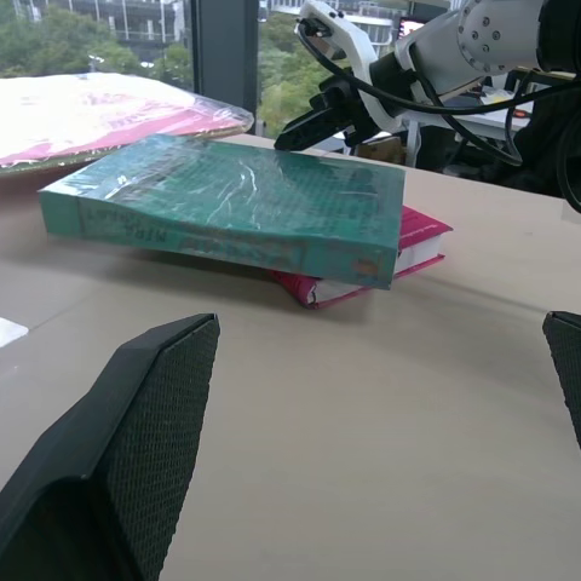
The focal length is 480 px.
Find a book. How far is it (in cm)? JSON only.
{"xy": [257, 206], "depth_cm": 34.3}
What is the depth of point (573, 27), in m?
0.28
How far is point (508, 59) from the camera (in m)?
0.32
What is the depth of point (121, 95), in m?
0.57
